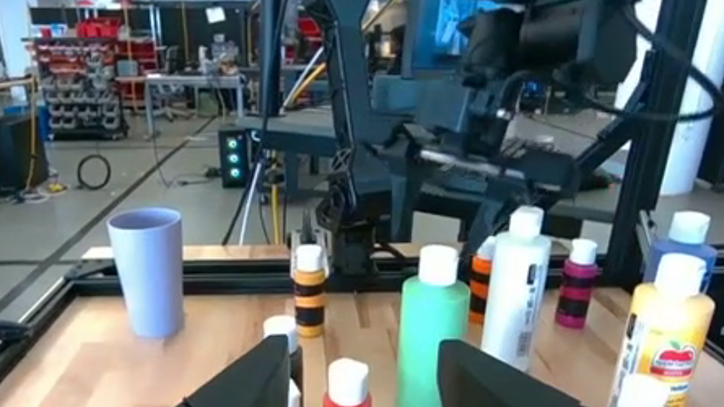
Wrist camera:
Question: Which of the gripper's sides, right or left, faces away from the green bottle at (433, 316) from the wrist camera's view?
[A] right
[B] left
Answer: [B]

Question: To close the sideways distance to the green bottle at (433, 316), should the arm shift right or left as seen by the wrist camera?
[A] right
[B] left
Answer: [A]

